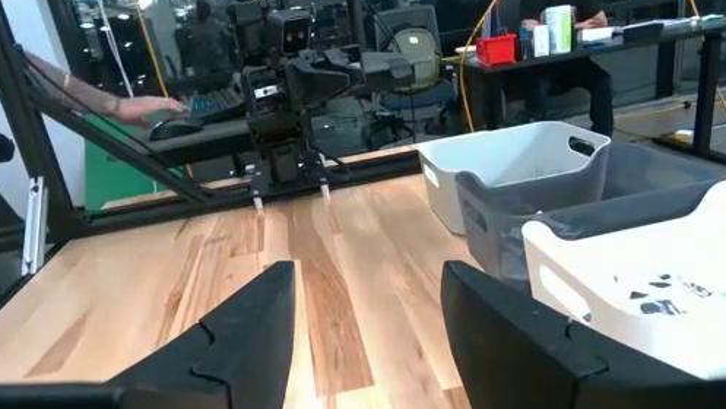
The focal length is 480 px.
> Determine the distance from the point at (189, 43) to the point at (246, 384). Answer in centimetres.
Roughly 365.4 cm.
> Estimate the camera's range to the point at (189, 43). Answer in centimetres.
Roughly 329.2 cm.
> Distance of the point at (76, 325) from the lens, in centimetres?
Roughly 47.4 cm.
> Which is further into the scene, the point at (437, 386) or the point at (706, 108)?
The point at (706, 108).
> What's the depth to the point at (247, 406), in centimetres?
Roughly 6.6 cm.
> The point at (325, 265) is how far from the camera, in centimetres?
Roughly 52.9 cm.
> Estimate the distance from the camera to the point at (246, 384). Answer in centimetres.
Roughly 6.5 cm.
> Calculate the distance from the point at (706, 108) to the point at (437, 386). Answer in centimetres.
Roughly 336.8 cm.
